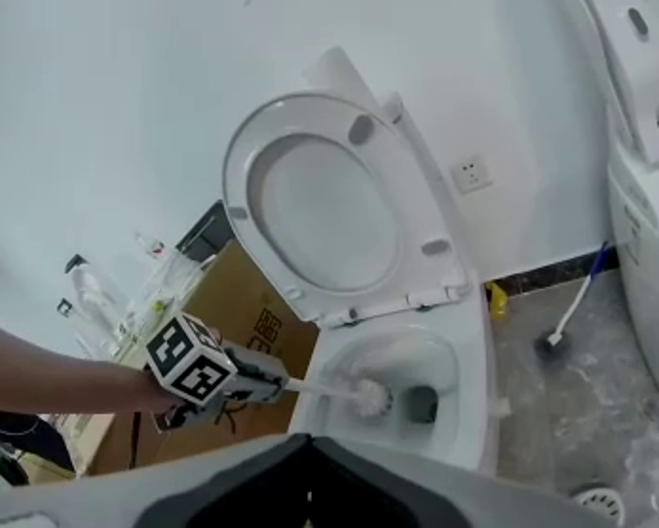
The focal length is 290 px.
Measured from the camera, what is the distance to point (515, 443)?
0.54 m

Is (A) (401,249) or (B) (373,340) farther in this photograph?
(B) (373,340)

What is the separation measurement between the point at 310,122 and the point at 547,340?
0.80 metres

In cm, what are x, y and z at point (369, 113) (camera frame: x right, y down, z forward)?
(5.2, -19.2, 34.9)

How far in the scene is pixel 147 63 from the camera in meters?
0.62

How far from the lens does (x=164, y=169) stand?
842 millimetres

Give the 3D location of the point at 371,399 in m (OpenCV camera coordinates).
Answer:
(0.087, 0.268, 0.529)

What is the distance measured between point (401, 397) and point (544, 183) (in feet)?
2.02

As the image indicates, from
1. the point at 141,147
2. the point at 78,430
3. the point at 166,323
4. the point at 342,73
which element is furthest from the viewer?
the point at 141,147

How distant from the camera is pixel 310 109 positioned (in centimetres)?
36.7

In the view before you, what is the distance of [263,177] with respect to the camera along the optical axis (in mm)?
465

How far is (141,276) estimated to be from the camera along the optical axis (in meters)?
1.26

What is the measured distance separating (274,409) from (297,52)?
86.3 cm

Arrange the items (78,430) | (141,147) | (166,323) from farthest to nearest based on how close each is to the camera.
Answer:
(141,147) → (78,430) → (166,323)

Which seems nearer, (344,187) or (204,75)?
(344,187)

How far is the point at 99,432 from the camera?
39.1 cm

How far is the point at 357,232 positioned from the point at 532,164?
1.593 ft

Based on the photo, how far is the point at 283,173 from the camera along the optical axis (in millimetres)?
452

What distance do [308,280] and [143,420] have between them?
431 millimetres

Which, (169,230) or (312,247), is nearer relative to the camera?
(312,247)

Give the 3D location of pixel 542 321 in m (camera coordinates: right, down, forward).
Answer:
(0.616, 0.152, 0.722)

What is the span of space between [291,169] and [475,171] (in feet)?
1.52

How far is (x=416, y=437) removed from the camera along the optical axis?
1.788ft
